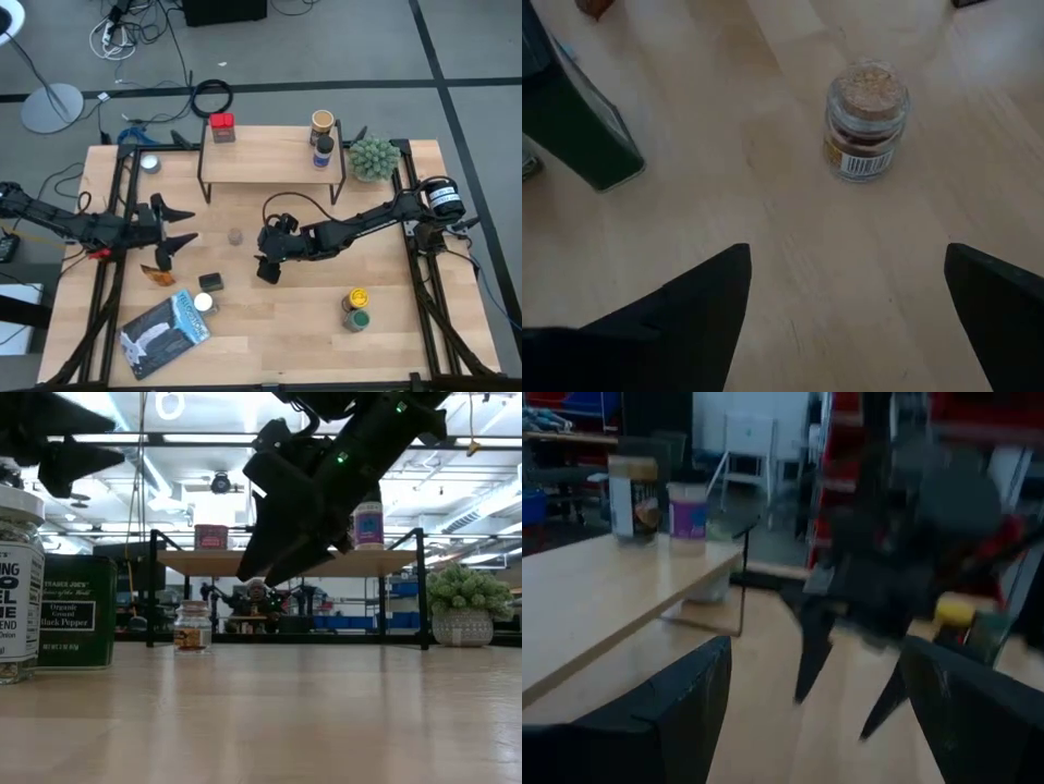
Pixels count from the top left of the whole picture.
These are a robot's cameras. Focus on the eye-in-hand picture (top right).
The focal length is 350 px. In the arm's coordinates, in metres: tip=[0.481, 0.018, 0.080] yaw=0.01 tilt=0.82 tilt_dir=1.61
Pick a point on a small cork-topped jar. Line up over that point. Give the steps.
Small cork-topped jar: pixel (865, 119)
Spot straight below the gripper: (838, 300)
Offset right in the image ≈ 0.012 m
Offset up in the image ≈ 0.069 m
Image right, in the arm's axes = (cos(yaw), sin(yaw)) = (cos(0.01), sin(0.01)) = (1.000, 0.010)
Image up, in the arm's axes = (-sin(yaw), cos(yaw)) = (-0.010, 1.000)
Move = offset right × image right + offset up × image up = 0.012 × (1.000, 0.010) + 0.069 × (-0.010, 1.000) = (0.011, 0.069) m
New position = tip + move = (0.481, 0.018) + (0.011, 0.069) = (0.492, 0.087) m
Distance to move = √(0.011² + 0.069²) = 0.070 m
Lined up before the move (within 0.02 m)? 0.070 ≥ 0.02, so no
